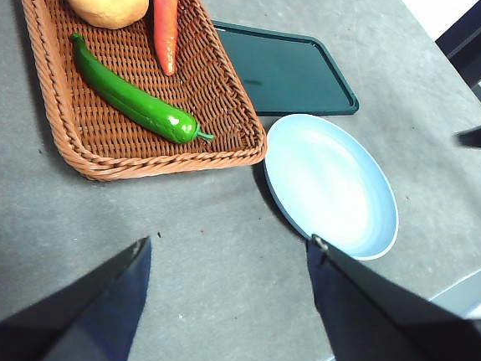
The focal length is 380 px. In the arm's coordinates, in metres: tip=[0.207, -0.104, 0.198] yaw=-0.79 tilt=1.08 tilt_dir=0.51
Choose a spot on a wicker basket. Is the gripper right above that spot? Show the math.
Wicker basket: pixel (232, 130)
Where the gripper would land: (110, 359)
Offset right in the picture ≈ 0.075 m
Offset up in the picture ≈ 0.212 m
Picture right, in the arm's axes = (cos(yaw), sin(yaw)) = (cos(-0.79), sin(-0.79)) = (0.704, -0.710)
Picture up, in the arm's axes = (-sin(yaw), cos(yaw)) = (0.710, 0.704)
Move = offset right × picture right + offset up × picture up = 0.075 × (0.704, -0.710) + 0.212 × (0.710, 0.704) = (0.203, 0.096) m
Target = tip + move = (0.207, -0.104) + (0.203, 0.096) = (0.410, -0.008) m
Length of the move = √(0.203² + 0.096²) = 0.225 m
Lined up (within 0.02 m)? 0.225 ≥ 0.02, so no
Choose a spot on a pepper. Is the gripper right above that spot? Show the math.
Pepper: pixel (134, 100)
Where the gripper would land: (110, 359)
Offset right in the picture ≈ -0.027 m (measured in the arm's xy plane; from this camera angle, the point appears right of the landing spot)
Offset up in the picture ≈ 0.206 m
Picture right, in the arm's axes = (cos(yaw), sin(yaw)) = (cos(-0.79), sin(-0.79)) = (0.704, -0.710)
Picture up, in the arm's axes = (-sin(yaw), cos(yaw)) = (0.710, 0.704)
Move = offset right × picture right + offset up × picture up = -0.027 × (0.704, -0.710) + 0.206 × (0.710, 0.704) = (0.127, 0.164) m
Target = tip + move = (0.207, -0.104) + (0.127, 0.164) = (0.334, 0.060) m
Length of the move = √(0.127² + 0.164²) = 0.207 m
Lined up (within 0.02 m)? 0.207 ≥ 0.02, so no
